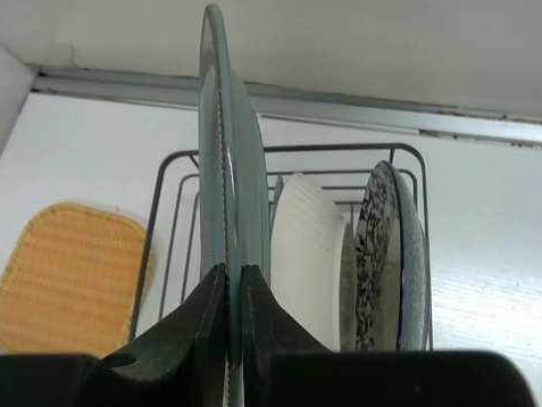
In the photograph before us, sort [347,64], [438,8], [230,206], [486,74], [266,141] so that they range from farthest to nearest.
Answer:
[266,141] → [347,64] → [486,74] → [438,8] → [230,206]

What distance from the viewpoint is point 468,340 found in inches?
16.78

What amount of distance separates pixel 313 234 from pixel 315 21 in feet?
0.829

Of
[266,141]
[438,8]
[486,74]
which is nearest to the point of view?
[438,8]

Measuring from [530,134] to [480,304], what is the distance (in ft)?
0.631

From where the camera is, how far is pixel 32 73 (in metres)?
0.708

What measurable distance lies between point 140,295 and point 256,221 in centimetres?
35.1

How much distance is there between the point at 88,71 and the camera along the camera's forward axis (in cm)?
65.5

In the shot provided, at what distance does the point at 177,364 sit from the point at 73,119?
0.643 m

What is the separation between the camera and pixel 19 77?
69.2 cm

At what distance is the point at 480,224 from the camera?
462 mm

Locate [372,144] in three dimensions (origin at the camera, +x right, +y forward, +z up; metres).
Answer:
(0.114, 0.516, 0.066)

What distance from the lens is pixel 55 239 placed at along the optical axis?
555mm

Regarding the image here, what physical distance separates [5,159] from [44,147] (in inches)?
2.68

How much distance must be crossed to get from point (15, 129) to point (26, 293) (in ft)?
0.869

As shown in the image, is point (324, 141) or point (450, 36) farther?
point (324, 141)

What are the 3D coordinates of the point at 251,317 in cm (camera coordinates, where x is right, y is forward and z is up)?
(-0.4, 9.5, -2.4)

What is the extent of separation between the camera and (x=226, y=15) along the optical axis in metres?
0.477

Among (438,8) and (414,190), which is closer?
(438,8)

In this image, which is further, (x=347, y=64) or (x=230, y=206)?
(x=347, y=64)

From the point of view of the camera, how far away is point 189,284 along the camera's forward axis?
0.507 m

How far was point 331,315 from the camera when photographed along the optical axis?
0.291 meters

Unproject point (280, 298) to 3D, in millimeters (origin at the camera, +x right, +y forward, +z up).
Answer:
(5, 271, -57)
